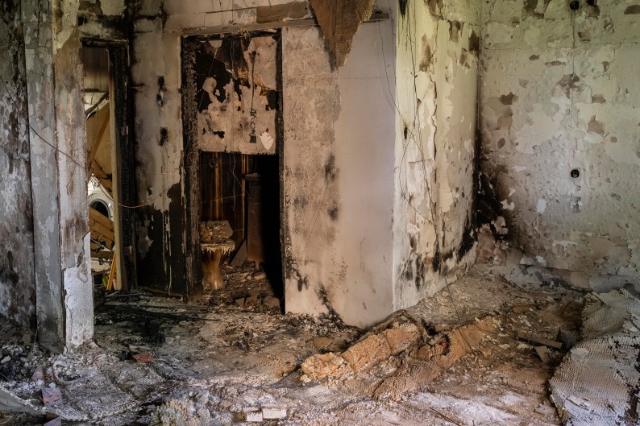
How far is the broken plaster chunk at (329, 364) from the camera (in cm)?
437.1
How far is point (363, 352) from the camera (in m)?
4.500
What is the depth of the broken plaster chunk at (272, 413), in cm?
381.8
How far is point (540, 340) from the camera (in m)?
4.709
